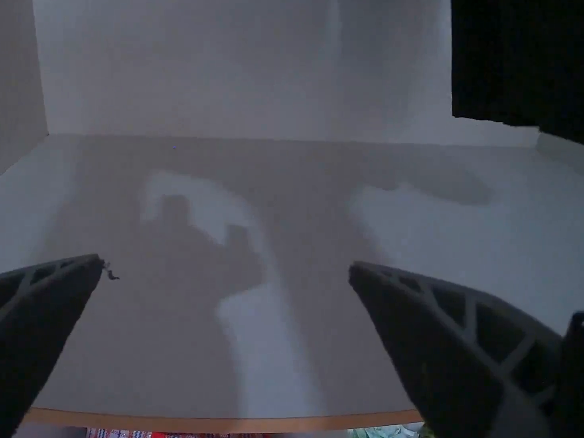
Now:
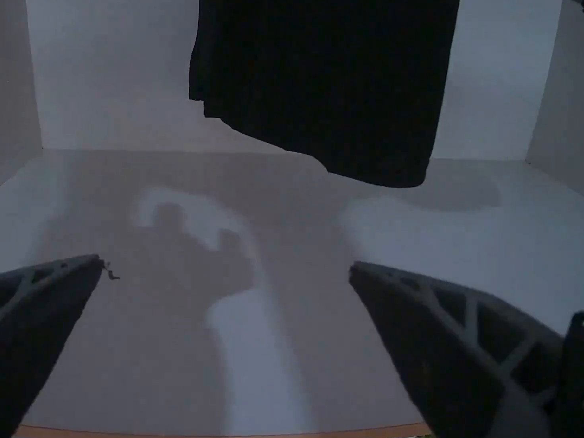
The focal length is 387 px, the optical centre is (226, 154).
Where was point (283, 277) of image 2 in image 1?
[292, 262]
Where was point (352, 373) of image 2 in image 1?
[361, 359]
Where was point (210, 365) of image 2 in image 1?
[218, 349]
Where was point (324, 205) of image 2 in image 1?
[333, 192]
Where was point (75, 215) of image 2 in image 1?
[82, 200]
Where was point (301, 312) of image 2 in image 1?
[309, 297]
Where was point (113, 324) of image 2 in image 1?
[120, 308]
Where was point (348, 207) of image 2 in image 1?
[357, 193]
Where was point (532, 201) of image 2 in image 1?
[544, 190]
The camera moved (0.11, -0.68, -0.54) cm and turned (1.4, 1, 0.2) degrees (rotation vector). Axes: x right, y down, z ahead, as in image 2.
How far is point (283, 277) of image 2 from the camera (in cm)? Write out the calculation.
Same point in image 1: (292, 262)
Lens distortion: small
Corrected for the turn = (292, 262) rotated by (-1.4, -1, -0.2) degrees = (286, 272)
Disparity in y = 272 - 277 = -5 px, too small to triangulate
Estimated depth ≈ 39.2 cm
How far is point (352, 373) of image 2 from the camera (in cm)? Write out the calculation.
Same point in image 1: (361, 359)
Lens distortion: too large to triangulate
Estimated depth ≈ 28.7 cm
